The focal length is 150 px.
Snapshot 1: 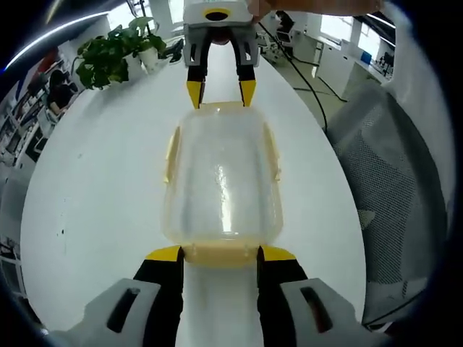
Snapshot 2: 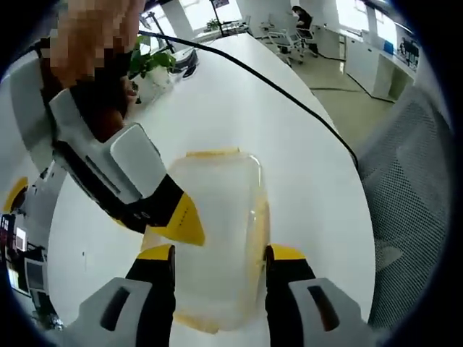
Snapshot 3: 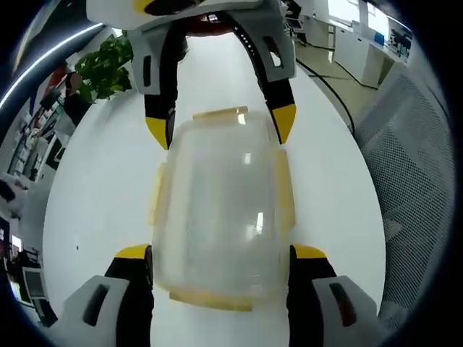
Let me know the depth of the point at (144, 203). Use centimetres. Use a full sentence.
From where the picture was taken, the point at (144, 203) is about 21.5 centimeters away.
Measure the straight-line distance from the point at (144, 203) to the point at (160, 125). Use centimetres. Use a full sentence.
Between the point at (144, 203) and the point at (160, 125), the distance is 14.5 centimeters.
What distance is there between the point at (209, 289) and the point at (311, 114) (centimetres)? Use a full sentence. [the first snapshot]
distance from the point at (209, 289) to the point at (311, 114) is roughly 38.0 centimeters
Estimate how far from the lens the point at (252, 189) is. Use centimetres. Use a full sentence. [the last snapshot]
Measured from the camera, the point at (252, 189) is 14.3 centimeters away.
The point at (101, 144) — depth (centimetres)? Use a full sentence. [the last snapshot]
The image puts the point at (101, 144) at a depth of 35.3 centimeters.
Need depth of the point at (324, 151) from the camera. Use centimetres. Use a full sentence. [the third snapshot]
The image puts the point at (324, 151) at a depth of 18.4 centimeters.
